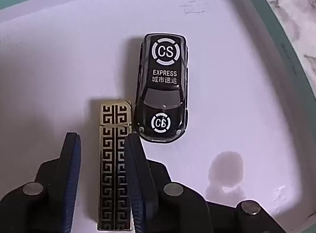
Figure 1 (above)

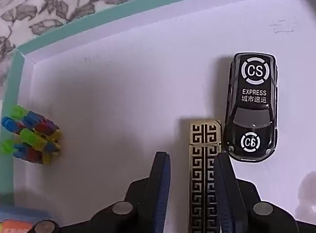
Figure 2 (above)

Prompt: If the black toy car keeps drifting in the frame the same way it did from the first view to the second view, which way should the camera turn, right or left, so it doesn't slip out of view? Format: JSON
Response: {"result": "right"}

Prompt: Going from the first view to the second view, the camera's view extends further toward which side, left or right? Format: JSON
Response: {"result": "left"}

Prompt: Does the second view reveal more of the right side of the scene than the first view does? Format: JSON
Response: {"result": "no"}

